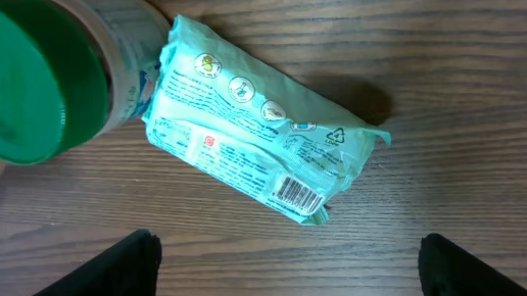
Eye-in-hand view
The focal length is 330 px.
Input: For a 15 cm opening, is the mint-green packet narrow enough?
1) Yes
2) No
Output: 1
Input: What's the biggest dimension of the mint-green packet?
1) 6.7 cm
2) 11.6 cm
3) 3.9 cm
Output: 2
Input: What's the distance from my viewpoint to the green lid?
1) 5.3 cm
2) 2.4 cm
3) 25.5 cm
4) 11.6 cm
Output: 4
Input: how far away is the green lid @ (39, 79) from the mint-green packet @ (234, 118)
1) 7.9 cm
2) 16.6 cm
3) 3.8 cm
Output: 1
